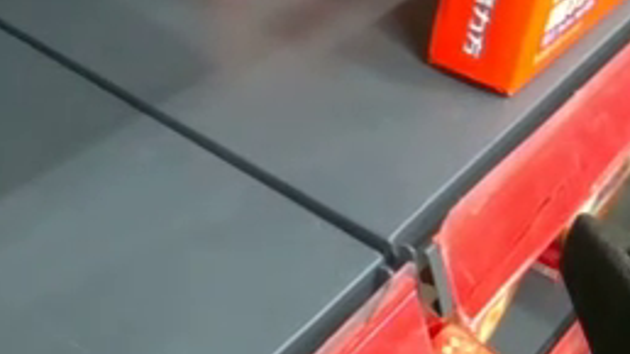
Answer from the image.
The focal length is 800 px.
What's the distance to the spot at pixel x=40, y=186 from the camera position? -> about 11.0 inches
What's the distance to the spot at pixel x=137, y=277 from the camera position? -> about 9.9 inches
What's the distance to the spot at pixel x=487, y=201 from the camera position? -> about 11.3 inches
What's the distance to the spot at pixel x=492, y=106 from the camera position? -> about 13.0 inches
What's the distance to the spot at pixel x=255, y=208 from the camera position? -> about 11.0 inches
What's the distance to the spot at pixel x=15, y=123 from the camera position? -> about 12.0 inches
